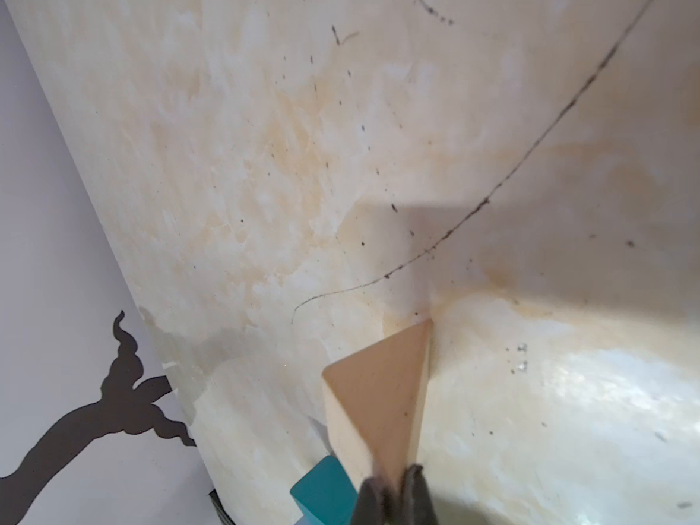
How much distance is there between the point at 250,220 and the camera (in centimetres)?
20.4

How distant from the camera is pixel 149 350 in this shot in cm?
62.0

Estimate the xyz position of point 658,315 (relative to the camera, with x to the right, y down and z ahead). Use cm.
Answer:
(6.5, 1.0, 7.8)

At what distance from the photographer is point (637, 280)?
0.258ft

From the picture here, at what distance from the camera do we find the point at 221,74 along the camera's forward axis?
0.17 m

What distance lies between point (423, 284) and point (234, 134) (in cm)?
11.0

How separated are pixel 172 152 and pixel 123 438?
0.53m

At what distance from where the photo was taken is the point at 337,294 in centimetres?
16.8

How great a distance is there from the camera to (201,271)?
29.0cm

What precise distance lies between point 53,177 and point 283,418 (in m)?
0.44

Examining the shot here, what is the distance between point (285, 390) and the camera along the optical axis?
0.834 ft

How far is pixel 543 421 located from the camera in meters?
0.11

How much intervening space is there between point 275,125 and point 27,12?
0.37 m

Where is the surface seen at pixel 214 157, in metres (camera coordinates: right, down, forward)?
(-0.066, -0.048, 0.209)

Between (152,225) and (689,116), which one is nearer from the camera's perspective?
(689,116)

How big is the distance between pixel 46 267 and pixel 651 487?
0.63m

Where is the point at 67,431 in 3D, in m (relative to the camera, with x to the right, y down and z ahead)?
(-0.374, 0.212, 0.571)

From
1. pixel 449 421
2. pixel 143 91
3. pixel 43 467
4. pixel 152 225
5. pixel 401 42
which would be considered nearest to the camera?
pixel 401 42

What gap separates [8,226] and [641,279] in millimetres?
626

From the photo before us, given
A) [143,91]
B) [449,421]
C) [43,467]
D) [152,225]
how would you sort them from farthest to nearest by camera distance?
[43,467] → [152,225] → [143,91] → [449,421]

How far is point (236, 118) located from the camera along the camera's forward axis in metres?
0.18

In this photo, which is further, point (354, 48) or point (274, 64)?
point (274, 64)

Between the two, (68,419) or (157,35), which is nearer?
(157,35)
